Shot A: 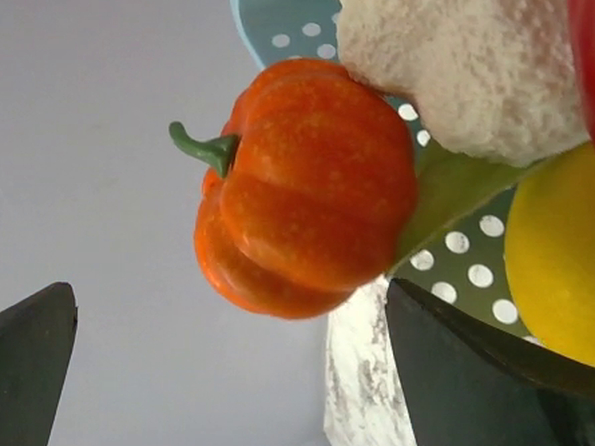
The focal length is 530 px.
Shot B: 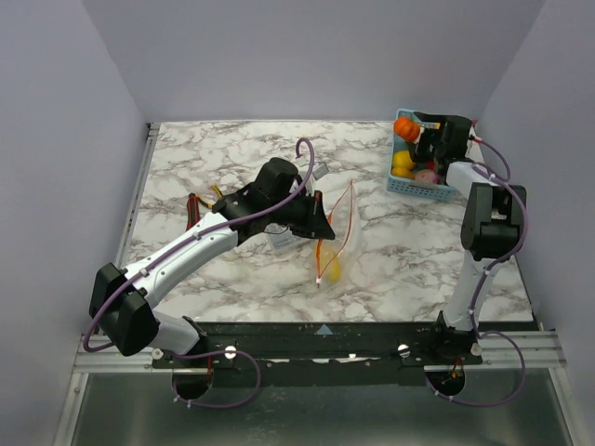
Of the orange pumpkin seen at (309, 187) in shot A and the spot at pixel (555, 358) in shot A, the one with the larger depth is the orange pumpkin seen at (309, 187) in shot A.
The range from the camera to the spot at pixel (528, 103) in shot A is 10.8 cm.
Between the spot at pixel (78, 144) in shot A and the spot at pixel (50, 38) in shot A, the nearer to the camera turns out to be the spot at pixel (50, 38) in shot A.
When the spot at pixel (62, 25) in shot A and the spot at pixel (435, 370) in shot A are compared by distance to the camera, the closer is the spot at pixel (435, 370) in shot A.
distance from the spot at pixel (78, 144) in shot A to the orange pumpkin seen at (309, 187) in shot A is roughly 23.8 cm
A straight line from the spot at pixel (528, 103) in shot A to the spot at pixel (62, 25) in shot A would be 23.9 cm long.
